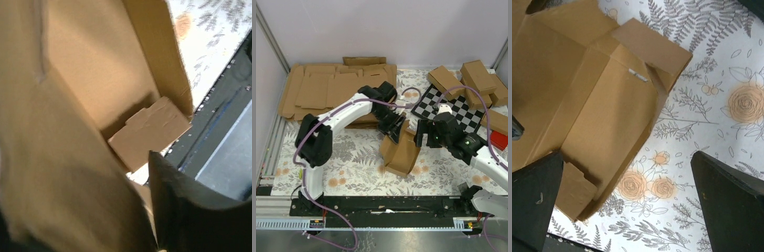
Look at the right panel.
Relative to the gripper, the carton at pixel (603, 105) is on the left.
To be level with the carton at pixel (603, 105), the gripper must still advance 0.135 m.
